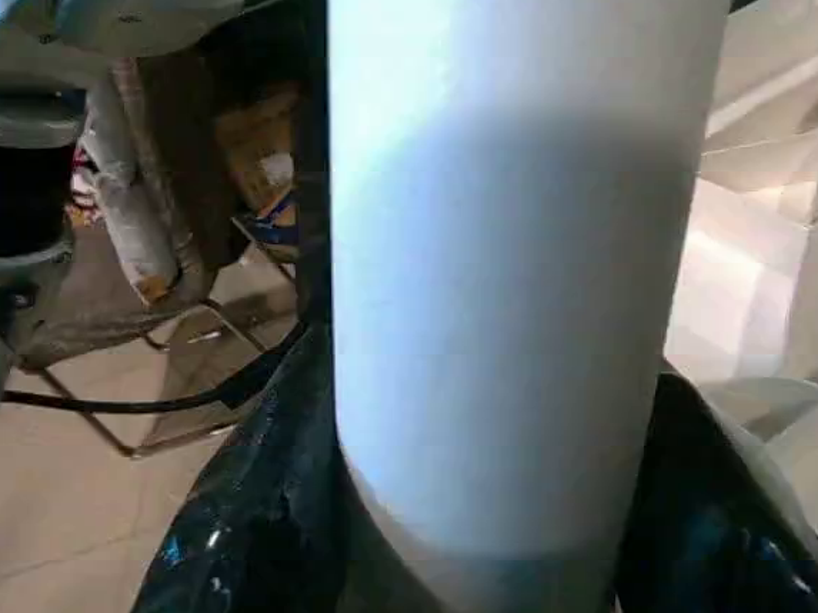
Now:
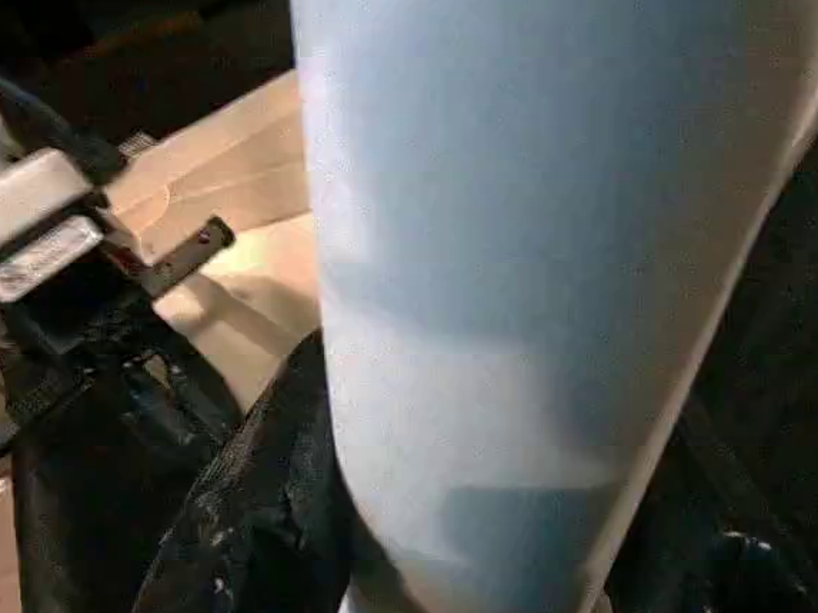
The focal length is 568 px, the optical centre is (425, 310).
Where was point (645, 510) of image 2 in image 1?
on the gripper
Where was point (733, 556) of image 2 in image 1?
on the gripper
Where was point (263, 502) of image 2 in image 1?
on the gripper
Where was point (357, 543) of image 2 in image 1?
on the gripper
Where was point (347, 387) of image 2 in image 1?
on the gripper
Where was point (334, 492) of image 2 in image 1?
on the gripper
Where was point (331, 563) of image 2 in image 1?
on the gripper
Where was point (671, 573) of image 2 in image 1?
on the gripper
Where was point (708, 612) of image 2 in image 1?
on the gripper
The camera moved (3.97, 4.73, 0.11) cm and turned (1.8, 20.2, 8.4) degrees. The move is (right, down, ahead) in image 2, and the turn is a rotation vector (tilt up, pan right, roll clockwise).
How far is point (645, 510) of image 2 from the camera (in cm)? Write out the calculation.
Same point in image 1: it moves with the camera, so can't triangulate
Depth ≈ 7.4 cm
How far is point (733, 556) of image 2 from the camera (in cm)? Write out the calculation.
Same point in image 1: it moves with the camera, so can't triangulate
Depth ≈ 6.1 cm
